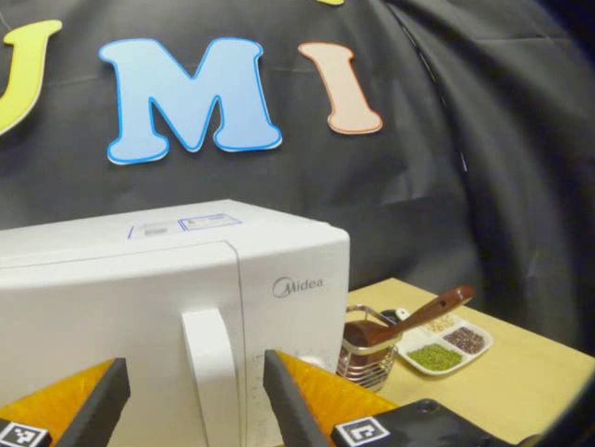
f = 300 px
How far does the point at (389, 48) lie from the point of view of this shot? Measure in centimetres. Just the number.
83.1
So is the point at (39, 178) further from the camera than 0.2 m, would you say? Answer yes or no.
yes
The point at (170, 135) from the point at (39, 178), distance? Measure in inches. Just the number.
10.3
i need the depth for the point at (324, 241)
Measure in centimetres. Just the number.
18.0
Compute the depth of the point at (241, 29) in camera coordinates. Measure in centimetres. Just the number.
57.0
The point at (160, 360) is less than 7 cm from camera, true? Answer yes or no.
no
